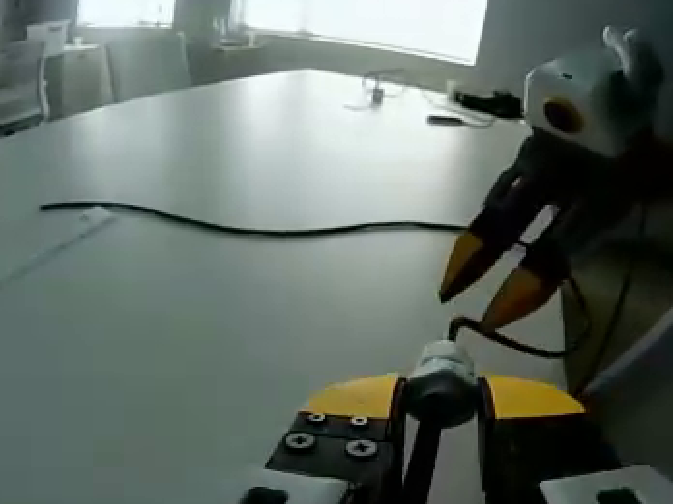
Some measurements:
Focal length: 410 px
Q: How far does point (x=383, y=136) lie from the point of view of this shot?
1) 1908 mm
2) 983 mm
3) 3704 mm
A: 2)
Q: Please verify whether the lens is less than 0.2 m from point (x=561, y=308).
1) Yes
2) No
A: 2)
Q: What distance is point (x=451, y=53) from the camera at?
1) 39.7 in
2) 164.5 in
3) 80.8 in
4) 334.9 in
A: 3)
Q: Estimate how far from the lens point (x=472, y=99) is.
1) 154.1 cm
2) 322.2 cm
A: 1)
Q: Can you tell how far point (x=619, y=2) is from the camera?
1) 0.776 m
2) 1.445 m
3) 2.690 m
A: 2)
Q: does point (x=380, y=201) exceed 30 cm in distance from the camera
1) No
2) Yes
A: 2)
